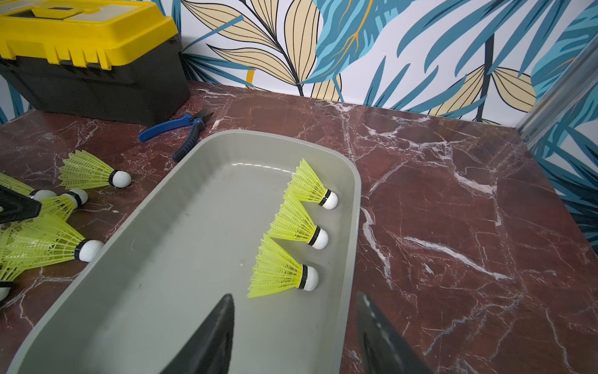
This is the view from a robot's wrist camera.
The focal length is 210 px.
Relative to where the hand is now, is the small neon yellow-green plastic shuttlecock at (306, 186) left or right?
right
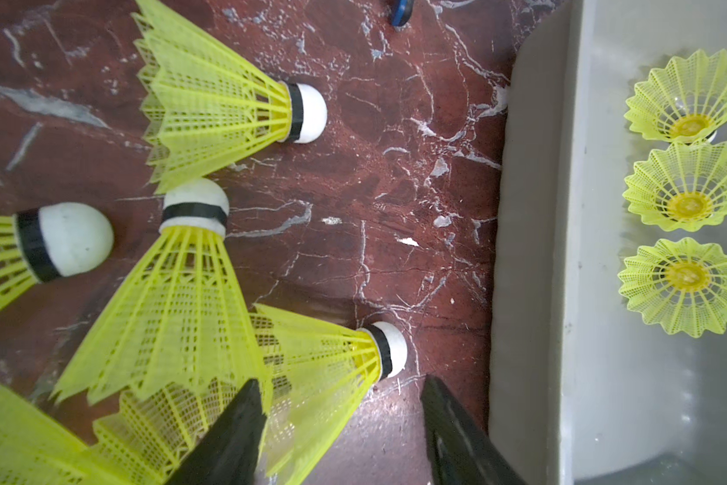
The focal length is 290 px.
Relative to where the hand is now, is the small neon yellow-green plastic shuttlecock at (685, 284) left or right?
right
